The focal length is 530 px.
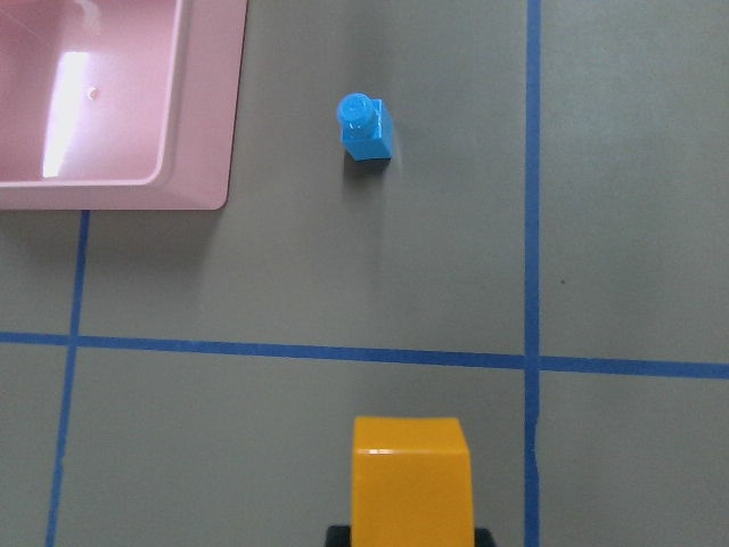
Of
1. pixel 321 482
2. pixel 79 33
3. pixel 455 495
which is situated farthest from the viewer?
pixel 79 33

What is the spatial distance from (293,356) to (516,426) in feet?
0.569

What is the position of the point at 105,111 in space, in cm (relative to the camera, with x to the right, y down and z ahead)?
(-24.6, -15.2, 49.6)

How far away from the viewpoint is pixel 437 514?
0.459 ft

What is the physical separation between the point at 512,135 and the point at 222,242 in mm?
248

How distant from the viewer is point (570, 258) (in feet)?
1.217

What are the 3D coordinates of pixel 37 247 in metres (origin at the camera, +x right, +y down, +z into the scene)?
(-0.310, -0.023, 0.496)

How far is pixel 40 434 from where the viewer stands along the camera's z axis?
0.464 metres

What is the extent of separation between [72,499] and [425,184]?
0.397 meters

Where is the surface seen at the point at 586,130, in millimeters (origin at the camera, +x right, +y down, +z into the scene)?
(159, -102, 381)

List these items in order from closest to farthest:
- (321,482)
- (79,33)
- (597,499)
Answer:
1. (597,499)
2. (321,482)
3. (79,33)

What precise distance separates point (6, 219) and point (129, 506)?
300 millimetres

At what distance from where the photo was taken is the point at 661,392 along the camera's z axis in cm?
34.4

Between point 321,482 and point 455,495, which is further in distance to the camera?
point 321,482

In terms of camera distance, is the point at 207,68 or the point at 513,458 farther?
the point at 207,68

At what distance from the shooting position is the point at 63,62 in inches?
20.43

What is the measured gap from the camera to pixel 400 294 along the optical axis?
0.399m

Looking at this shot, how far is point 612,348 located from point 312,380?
0.216 meters

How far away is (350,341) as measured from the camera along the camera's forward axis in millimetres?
403

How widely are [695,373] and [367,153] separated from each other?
0.273 metres

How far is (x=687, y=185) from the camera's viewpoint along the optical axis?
14.08 inches

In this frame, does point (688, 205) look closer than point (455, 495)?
No

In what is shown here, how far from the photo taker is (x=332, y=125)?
434mm
